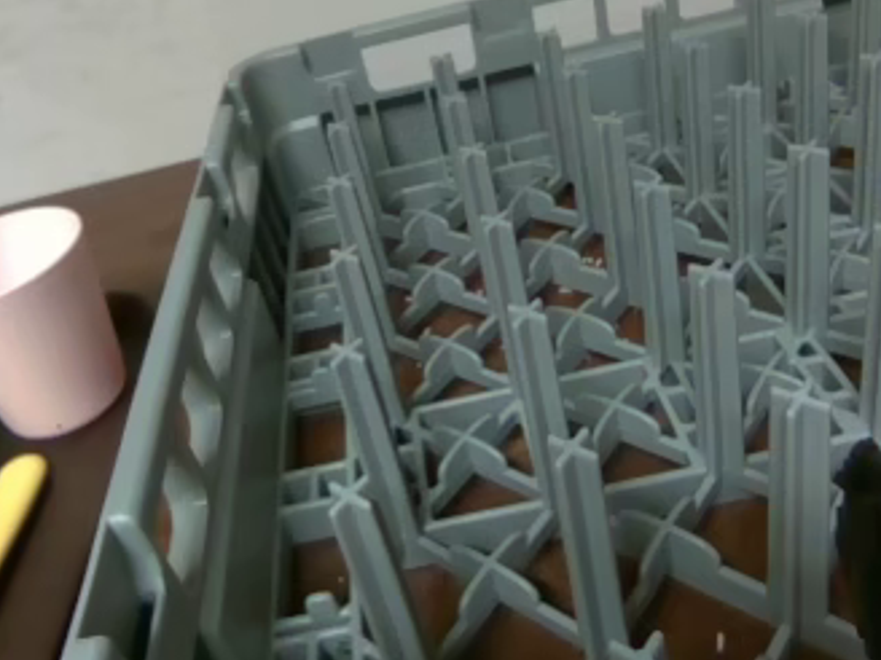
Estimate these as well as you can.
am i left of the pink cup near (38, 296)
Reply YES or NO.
NO.
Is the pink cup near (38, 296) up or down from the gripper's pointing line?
Down.
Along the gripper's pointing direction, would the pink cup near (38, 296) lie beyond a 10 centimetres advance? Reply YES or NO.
YES.
